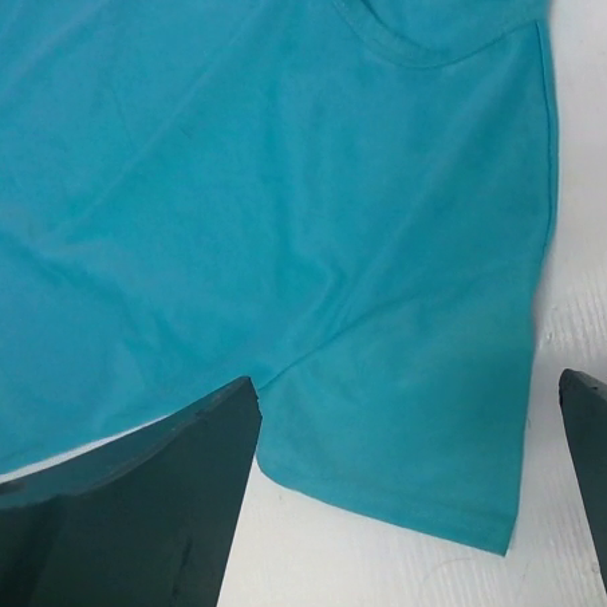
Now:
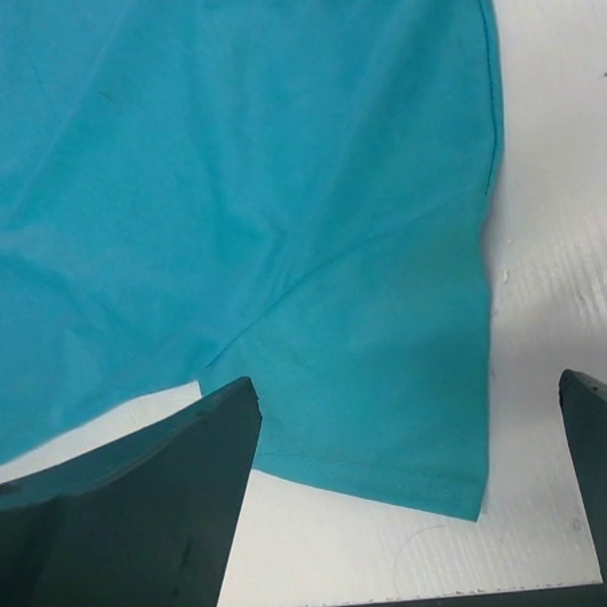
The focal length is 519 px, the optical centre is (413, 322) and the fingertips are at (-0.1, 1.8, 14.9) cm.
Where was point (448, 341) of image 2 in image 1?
[490, 388]
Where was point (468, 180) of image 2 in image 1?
[523, 248]
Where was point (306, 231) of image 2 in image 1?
[367, 276]
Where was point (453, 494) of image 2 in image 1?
[482, 529]
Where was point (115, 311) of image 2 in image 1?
[169, 329]
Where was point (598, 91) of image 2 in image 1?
out of view
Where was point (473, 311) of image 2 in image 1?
[517, 364]
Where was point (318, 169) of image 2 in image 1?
[383, 222]
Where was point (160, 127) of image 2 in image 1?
[234, 167]
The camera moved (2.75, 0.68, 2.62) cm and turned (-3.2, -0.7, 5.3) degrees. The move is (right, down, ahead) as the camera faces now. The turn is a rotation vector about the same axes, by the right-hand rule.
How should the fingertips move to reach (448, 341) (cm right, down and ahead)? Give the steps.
In image 1: (490, 388)
Lens distortion: small
With the camera's turn undone = (490, 388) rotated by (3.2, 0.7, -5.3) degrees = (500, 351)
Disparity in x = 500 - 448 = 52 px
Pixels from centre = 500 - 413 = 87 px
Depth = (focal length × move right - pixels from centre × move ahead) / disparity = (519 × 2.75 - 87 × 2.62) / 52 = (1427.25 - 227.94) / 52 = 1199.31 / 52 = 23.1 cm
Right of the camera = (x - centre x) × depth / focal length = (448 - 413) × 23.1 / 519 = 1.6 cm
Down from the camera = (y - centre y) × depth / focal length = (341 - 322) × 23.1 / 519 = 0.8 cm
From the fingertips = (right, down, depth) - fingertips = (1.6, 0.8, 23.1) - (-0.1, 1.8, 14.9) = (1.7, -1.0, 8.2) cm
Would closing now pinch that exact spot? no
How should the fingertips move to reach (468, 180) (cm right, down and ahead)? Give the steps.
In image 1: (523, 248)
Lens distortion: small
With the camera's turn undone = (523, 248) rotated by (3.2, 0.7, -5.3) degrees = (522, 208)
Disparity in x = 522 - 468 = 54 px
Pixels from centre = 522 - 413 = 109 px
Depth = (focal length × move right - pixels from centre × move ahead) / disparity = (519 × 2.75 - 109 × 2.62) / 54 = (1427.25 - 285.58) / 54 = 1141.67 / 54 = 21.1 cm
Right of the camera = (x - centre x) × depth / focal length = (468 - 413) × 21.1 / 519 = 2.2 cm
Down from the camera = (y - centre y) × depth / focal length = (180 - 322) × 21.1 / 519 = -5.8 cm
From the fingertips = (right, down, depth) - fingertips = (2.2, -5.8, 21.1) - (-0.1, 1.8, 14.9) = (2.3, -7.6, 6.2) cm
Would closing now pinch that exact spot? no
